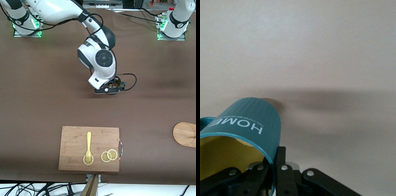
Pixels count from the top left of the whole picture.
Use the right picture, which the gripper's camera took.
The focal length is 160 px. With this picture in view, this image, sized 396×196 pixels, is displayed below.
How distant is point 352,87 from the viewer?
22.9 cm

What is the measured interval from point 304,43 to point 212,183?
0.188 metres

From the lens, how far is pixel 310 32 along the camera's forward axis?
0.699 feet

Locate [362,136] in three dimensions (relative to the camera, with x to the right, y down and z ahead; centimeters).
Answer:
(9.7, 5.8, 24.6)

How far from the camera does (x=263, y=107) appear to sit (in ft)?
0.547

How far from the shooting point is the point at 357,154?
0.828 ft

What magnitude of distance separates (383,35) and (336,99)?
10.3 cm

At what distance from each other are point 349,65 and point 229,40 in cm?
17.1

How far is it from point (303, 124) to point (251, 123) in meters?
0.126

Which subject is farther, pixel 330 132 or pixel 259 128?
pixel 330 132

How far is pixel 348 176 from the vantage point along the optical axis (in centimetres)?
26.2

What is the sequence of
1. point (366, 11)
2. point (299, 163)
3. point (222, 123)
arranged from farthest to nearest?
1. point (299, 163)
2. point (366, 11)
3. point (222, 123)

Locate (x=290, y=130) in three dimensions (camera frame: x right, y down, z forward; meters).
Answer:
(-0.011, 0.051, 0.245)

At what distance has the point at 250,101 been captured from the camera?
0.554ft

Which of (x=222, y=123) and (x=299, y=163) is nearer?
(x=222, y=123)

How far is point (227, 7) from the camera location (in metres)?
0.206

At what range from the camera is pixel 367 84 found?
228 millimetres
